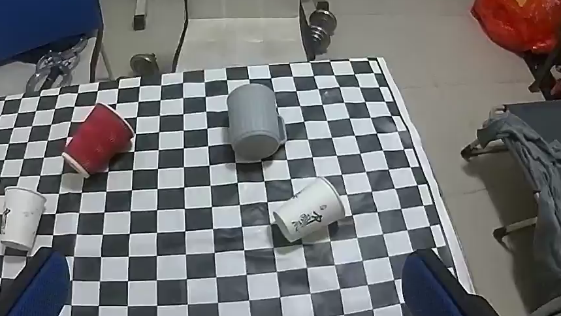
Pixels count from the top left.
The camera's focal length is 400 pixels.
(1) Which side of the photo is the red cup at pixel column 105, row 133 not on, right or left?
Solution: right
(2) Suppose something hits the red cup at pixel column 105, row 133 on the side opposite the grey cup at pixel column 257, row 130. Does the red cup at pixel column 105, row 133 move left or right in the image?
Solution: right
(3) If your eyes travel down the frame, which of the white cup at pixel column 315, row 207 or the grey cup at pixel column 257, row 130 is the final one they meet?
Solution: the white cup
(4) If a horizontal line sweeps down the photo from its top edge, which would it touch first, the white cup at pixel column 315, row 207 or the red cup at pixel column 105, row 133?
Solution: the red cup
